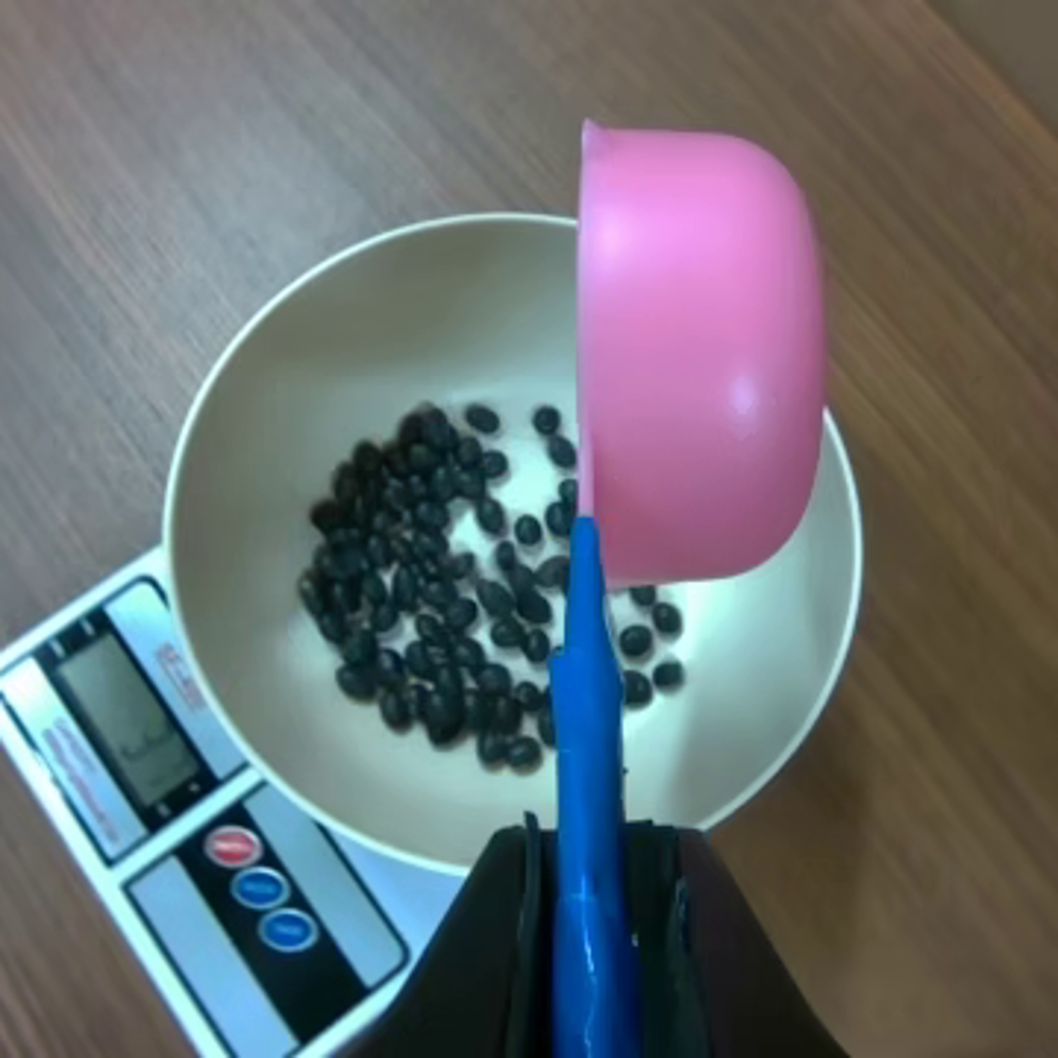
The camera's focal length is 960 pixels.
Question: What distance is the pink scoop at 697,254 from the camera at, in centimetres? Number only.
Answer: 12.7

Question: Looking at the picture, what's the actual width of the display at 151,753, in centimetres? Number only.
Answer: 2.0

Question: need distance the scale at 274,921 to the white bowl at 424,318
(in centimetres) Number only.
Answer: 17.7

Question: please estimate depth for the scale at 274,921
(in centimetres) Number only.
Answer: 27.0

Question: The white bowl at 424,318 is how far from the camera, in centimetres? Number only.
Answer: 27.3

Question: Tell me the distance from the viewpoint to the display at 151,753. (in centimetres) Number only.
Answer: 28.0

